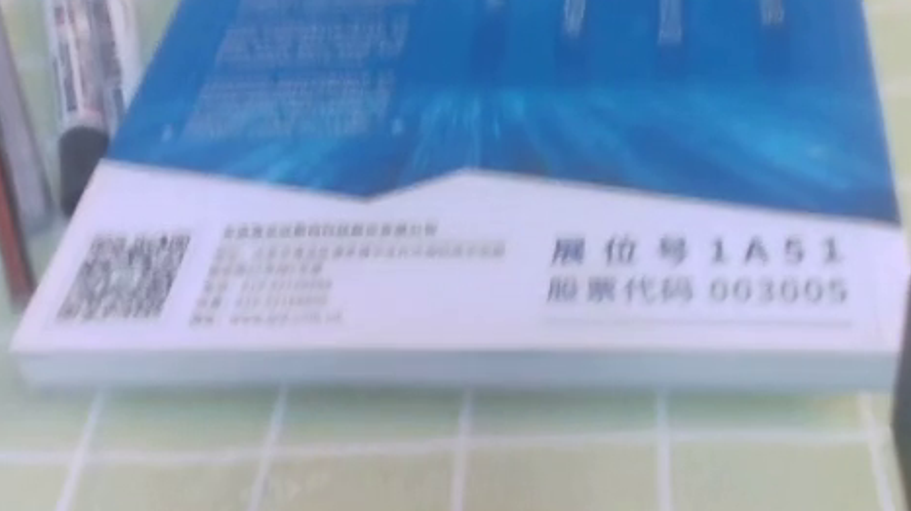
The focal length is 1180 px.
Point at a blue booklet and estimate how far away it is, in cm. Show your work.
Pixel: (506, 106)
Opposite edges: (153, 59), (871, 64)
Size in the image = sqrt((871 - 153)**2 + (64 - 59)**2) = 718 px
Real size ~ 21.0 cm
Depth = focal length * real size / size in the image = 1180 * 21.0 / 718 = 34.5 cm
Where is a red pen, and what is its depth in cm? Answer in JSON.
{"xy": [16, 264], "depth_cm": 34.0}
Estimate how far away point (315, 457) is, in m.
0.286
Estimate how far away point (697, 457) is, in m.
0.275
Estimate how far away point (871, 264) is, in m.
0.276
